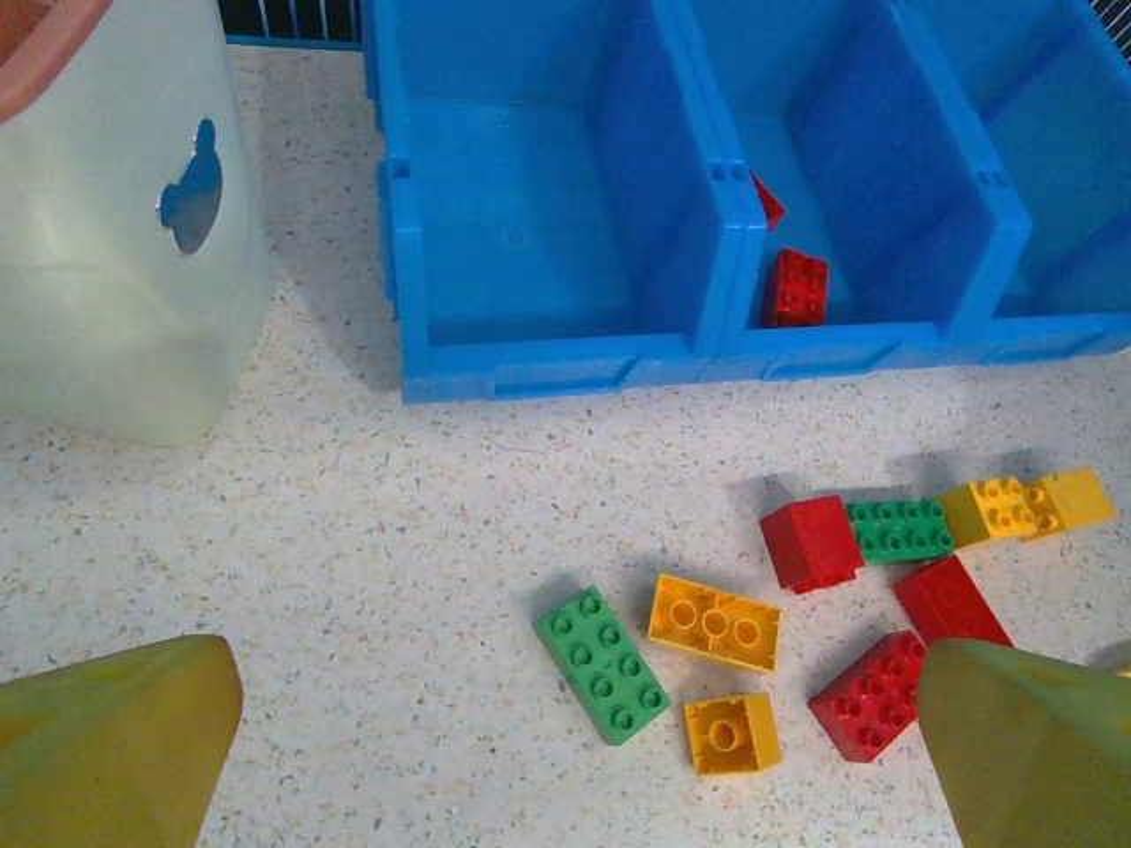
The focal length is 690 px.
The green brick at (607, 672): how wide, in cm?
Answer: 3.3 cm.
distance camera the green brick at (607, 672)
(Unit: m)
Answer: 0.307 m.
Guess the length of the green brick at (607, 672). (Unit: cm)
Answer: 6.2 cm.
